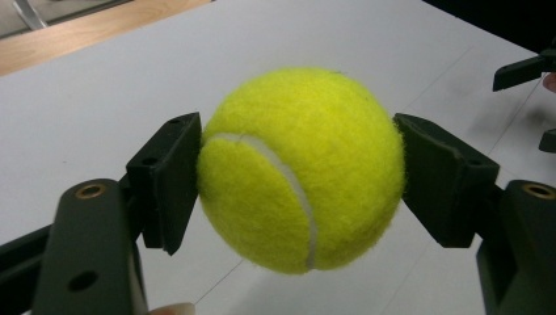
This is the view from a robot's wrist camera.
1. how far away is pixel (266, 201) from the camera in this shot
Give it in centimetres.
around 8.0 cm
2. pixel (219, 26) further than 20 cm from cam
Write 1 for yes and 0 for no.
1
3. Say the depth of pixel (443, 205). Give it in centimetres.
around 8.4 cm
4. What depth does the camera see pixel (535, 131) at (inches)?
around 12.4 in
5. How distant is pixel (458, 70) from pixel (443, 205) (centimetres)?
around 36.6 cm
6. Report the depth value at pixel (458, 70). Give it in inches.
around 14.6 in
